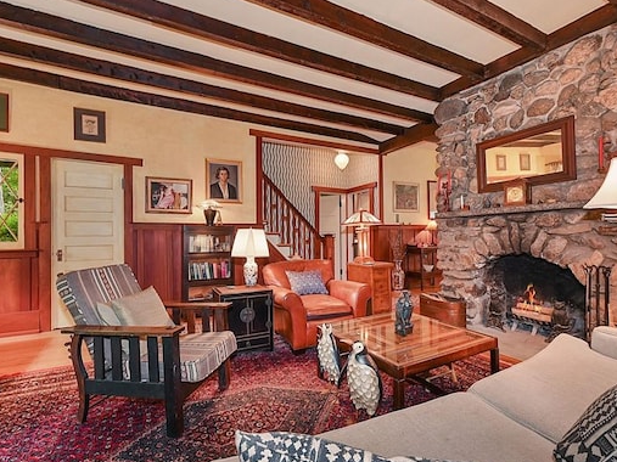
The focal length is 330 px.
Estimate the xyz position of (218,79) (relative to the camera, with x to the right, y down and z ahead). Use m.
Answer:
(-1.03, -1.74, 3.84)

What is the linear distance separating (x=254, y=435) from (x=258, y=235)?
2.74 metres

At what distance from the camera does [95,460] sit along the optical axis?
64.3 inches

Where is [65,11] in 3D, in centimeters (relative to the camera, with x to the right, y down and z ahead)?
(-194, -175, 267)

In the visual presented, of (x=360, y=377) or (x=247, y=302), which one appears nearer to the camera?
(x=360, y=377)

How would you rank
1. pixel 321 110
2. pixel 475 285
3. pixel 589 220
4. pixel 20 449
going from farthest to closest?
pixel 321 110 → pixel 475 285 → pixel 589 220 → pixel 20 449

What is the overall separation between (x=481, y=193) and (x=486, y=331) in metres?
1.51

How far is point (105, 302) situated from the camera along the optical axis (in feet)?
7.12

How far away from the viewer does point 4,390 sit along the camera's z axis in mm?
2372

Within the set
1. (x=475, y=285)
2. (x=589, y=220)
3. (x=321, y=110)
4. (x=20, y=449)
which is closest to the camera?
(x=20, y=449)

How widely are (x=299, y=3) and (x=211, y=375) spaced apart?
2.61 m

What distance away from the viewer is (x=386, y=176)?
6.16 m

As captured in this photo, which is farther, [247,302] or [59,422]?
[247,302]

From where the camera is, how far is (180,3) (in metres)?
2.53

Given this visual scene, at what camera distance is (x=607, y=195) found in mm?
1841

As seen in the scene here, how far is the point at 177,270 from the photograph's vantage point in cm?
450

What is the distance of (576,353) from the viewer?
1654 millimetres

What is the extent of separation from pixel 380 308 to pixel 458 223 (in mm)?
1375

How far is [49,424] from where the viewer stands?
76.5 inches

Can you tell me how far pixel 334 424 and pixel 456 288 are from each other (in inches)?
104

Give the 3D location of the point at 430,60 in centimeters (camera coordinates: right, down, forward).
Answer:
(115, -162, 315)

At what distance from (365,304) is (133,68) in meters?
3.52

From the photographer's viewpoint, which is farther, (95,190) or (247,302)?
(95,190)
